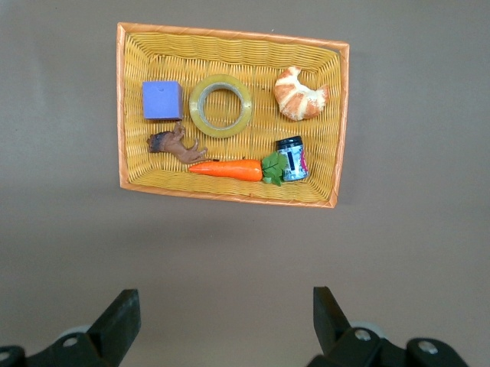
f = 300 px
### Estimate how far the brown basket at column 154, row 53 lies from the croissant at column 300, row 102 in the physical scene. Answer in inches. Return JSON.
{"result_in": 11.3}

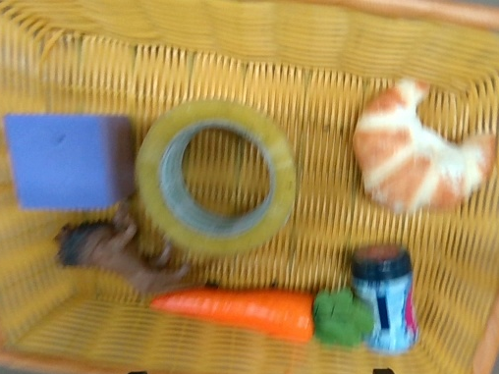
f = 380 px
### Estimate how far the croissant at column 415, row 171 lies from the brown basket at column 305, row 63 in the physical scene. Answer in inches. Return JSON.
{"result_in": 4.4}

